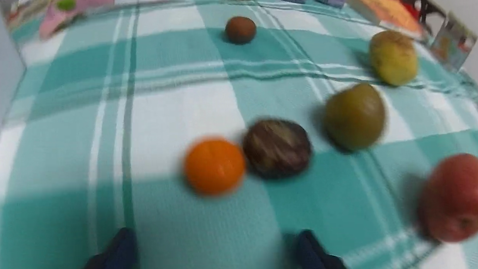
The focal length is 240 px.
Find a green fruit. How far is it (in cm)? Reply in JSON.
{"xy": [355, 116], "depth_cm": 12.8}
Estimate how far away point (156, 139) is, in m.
0.151
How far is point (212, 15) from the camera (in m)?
0.252
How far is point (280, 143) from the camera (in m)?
0.125
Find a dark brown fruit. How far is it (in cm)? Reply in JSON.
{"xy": [276, 149], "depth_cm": 12.4}
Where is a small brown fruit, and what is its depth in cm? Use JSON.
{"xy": [240, 29], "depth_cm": 20.1}
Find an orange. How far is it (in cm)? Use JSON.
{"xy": [214, 167], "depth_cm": 11.7}
